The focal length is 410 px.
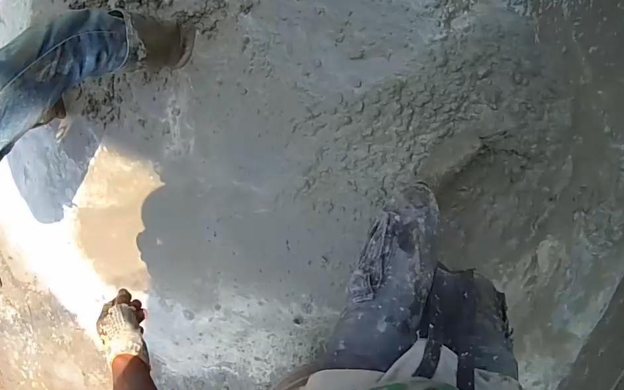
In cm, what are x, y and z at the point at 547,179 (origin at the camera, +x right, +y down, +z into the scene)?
(64.1, -5.9, 98.9)

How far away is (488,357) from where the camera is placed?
504 millimetres

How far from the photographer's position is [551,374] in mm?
1134

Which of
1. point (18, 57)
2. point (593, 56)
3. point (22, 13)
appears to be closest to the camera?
point (18, 57)

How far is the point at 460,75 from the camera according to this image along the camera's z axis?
95.9cm

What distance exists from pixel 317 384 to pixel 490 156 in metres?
0.760

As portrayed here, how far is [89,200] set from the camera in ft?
4.323

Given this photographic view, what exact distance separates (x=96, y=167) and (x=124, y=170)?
0.141 m

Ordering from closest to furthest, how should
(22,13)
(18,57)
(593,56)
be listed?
(18,57) → (593,56) → (22,13)

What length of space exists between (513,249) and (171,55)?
1.094m

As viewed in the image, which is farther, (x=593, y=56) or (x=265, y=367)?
(x=265, y=367)

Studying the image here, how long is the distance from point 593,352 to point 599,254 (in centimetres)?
30.9

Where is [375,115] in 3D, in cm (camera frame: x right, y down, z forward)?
(16.2, -20.8, 104.3)

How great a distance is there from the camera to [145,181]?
123.4 centimetres

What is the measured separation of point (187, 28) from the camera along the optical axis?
1.020 metres

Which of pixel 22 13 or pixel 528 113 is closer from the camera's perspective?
pixel 528 113

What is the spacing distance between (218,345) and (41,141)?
1.041 meters

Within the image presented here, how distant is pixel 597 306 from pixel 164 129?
1.456m

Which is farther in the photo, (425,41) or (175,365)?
(175,365)

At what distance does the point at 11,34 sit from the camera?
1.276 metres

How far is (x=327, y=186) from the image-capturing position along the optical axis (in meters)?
1.137

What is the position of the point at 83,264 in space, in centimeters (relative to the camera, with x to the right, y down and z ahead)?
(-93.1, 25.4, 145.1)

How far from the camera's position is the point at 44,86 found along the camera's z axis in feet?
1.928
